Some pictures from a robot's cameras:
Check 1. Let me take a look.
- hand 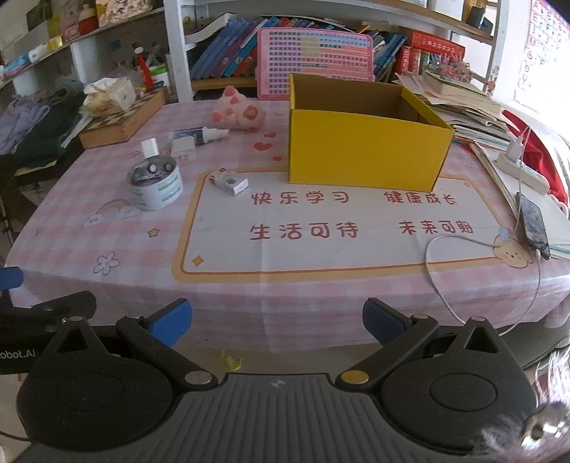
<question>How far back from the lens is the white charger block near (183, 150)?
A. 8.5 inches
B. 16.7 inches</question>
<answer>B</answer>
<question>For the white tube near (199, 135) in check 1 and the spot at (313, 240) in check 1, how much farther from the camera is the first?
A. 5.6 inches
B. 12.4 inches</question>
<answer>A</answer>
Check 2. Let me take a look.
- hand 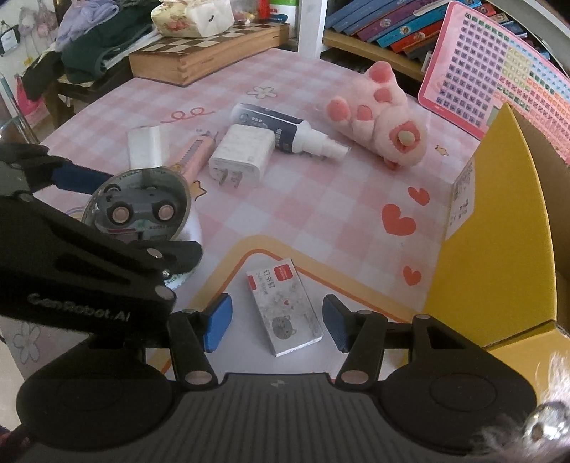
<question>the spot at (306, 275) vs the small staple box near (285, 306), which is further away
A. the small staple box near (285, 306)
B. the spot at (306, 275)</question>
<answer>B</answer>
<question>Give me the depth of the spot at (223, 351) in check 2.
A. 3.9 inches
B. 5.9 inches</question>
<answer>B</answer>
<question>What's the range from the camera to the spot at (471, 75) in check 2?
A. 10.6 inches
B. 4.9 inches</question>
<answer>A</answer>
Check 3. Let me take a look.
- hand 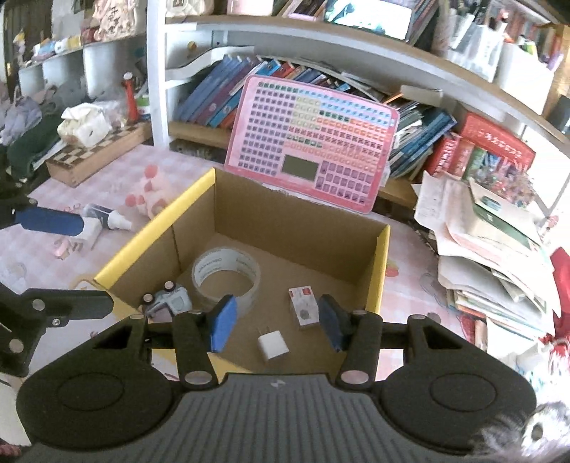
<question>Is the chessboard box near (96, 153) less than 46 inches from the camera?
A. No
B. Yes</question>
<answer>B</answer>
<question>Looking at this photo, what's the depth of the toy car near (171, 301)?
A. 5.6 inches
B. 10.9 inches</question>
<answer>B</answer>
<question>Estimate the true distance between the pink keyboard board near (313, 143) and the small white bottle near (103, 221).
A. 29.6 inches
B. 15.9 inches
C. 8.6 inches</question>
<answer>B</answer>
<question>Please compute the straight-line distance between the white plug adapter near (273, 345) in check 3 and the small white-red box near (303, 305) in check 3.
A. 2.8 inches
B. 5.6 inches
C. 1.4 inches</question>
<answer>A</answer>
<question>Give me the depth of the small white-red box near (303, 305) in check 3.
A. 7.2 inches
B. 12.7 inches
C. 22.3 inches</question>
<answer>B</answer>
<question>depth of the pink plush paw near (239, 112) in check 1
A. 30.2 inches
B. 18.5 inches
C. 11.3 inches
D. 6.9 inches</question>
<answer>B</answer>
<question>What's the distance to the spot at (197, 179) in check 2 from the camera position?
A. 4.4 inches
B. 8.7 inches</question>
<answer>B</answer>
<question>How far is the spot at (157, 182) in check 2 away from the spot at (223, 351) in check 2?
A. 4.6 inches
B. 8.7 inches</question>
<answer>A</answer>
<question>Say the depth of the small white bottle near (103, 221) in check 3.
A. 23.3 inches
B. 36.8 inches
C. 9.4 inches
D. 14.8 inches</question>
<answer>D</answer>
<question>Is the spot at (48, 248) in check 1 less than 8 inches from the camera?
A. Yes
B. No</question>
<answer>B</answer>
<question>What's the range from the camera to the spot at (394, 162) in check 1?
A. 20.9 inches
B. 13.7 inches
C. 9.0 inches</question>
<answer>B</answer>
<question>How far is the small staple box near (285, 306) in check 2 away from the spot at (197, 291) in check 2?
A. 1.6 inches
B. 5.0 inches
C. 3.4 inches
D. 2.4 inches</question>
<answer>D</answer>
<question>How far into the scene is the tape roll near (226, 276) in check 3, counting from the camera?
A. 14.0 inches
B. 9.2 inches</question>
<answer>A</answer>
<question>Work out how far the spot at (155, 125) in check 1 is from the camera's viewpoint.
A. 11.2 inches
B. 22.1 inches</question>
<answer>B</answer>
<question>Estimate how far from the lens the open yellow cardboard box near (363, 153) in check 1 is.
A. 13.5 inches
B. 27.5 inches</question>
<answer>A</answer>
